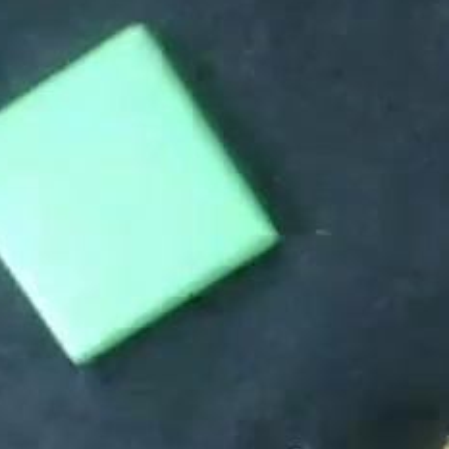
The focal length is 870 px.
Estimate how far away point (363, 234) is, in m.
0.134
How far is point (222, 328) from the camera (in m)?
0.136
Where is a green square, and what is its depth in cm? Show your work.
Pixel: (105, 189)
Opposite edges: (35, 87), (178, 305)
Span in the image = √((178 − 35)² + (305 − 87)²) = 261 px
Actual span ≈ 3.5 cm
Depth = focal length × actual span ÷ span in the image = 870 × 3.5 ÷ 261 = 11.7 cm
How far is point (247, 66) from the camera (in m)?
0.131
